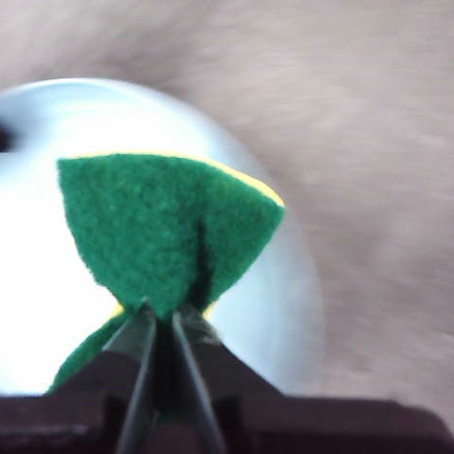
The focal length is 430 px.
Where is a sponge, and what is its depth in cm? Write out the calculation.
Pixel: (169, 229)
Edges: (74, 237), (270, 237)
Apparent size = 270 - 74 = 196 px
Real size ~ 6.3 cm
Distance from the camera = focal length * real size / apparent size = 430 * 6.3 / 196 = 13.8 cm
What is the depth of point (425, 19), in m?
0.312
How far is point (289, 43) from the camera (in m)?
0.326
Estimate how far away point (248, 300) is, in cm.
27.6
